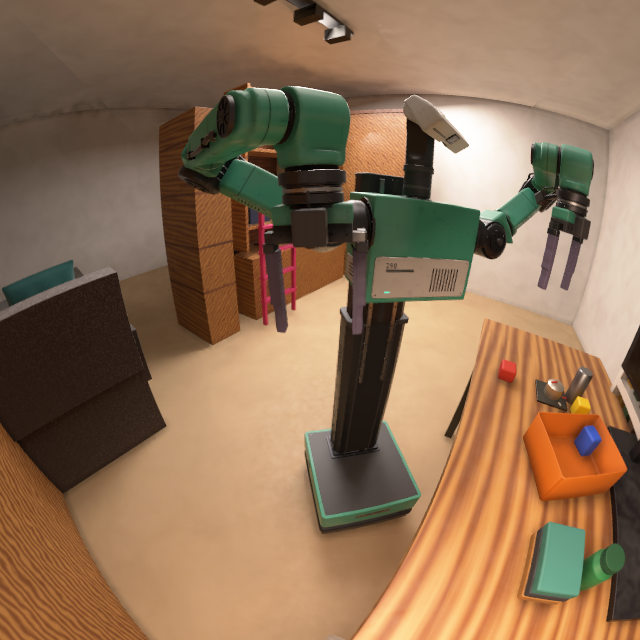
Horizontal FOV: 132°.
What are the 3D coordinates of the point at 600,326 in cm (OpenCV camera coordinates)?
(303.2, 7.0, 191.0)

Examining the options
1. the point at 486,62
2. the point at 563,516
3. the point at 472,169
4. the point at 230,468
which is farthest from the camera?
the point at 472,169

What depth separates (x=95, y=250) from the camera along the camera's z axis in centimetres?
312.6

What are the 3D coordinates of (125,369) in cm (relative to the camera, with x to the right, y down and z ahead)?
(-92.1, 23.4, 108.1)

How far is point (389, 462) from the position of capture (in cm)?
103.0

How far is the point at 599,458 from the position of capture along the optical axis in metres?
0.386

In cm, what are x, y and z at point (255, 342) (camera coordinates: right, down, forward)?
(-53.7, 18.7, 227.1)

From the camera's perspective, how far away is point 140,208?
3544 mm

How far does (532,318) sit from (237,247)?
362.9 cm

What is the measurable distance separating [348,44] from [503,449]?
10.423 feet

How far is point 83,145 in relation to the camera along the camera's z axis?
7.685ft

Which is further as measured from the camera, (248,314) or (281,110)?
(248,314)

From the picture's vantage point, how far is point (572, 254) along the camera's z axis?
1.205 feet

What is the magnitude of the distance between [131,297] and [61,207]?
5.918ft

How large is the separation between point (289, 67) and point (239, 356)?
10.682 feet

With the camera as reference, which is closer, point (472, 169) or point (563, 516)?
point (563, 516)

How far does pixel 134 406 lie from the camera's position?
3.886 ft

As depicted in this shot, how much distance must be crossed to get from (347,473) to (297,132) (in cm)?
110.7

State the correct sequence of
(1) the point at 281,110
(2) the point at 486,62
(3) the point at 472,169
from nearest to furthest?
(1) the point at 281,110 < (2) the point at 486,62 < (3) the point at 472,169

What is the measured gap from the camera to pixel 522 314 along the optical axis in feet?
9.845

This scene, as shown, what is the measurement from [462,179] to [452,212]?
11.367ft

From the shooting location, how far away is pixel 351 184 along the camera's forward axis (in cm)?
330.7
